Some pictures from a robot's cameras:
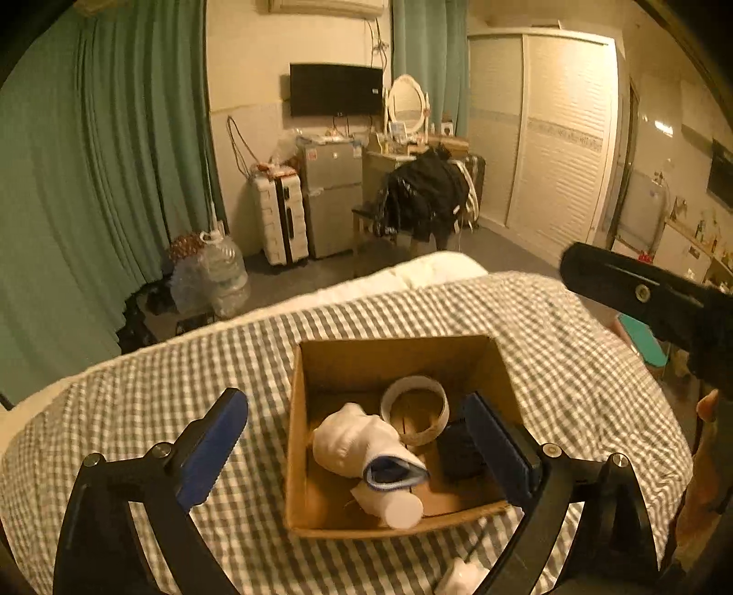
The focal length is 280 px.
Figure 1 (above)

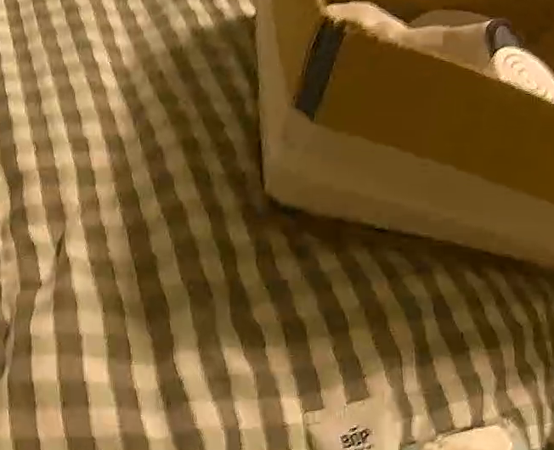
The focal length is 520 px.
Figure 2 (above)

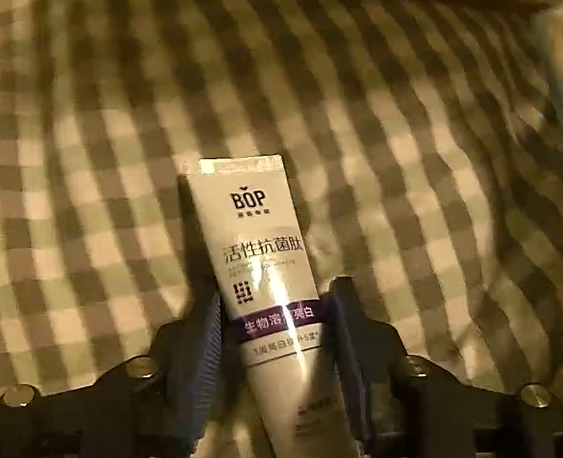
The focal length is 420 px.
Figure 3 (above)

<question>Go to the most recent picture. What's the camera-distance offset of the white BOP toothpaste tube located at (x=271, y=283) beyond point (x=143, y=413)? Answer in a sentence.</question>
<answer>Depth-wise, the white BOP toothpaste tube located at (x=271, y=283) exceeds point (x=143, y=413) by 35 millimetres.</answer>
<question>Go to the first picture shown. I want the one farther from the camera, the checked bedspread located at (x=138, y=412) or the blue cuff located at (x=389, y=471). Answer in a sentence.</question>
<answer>Measured from the camera, the farther of the checked bedspread located at (x=138, y=412) and the blue cuff located at (x=389, y=471) is the checked bedspread.</answer>
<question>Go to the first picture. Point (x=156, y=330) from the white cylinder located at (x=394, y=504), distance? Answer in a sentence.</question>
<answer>The straight-line distance between point (x=156, y=330) and the white cylinder located at (x=394, y=504) is 1712 millimetres.</answer>
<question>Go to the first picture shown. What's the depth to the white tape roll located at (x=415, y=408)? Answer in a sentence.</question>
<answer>The distance between the lens and the white tape roll located at (x=415, y=408) is 331 millimetres.</answer>
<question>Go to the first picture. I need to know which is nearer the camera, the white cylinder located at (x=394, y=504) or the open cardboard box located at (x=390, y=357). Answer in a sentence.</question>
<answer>When the white cylinder located at (x=394, y=504) and the open cardboard box located at (x=390, y=357) are compared by distance to the camera, the closer is the white cylinder.</answer>
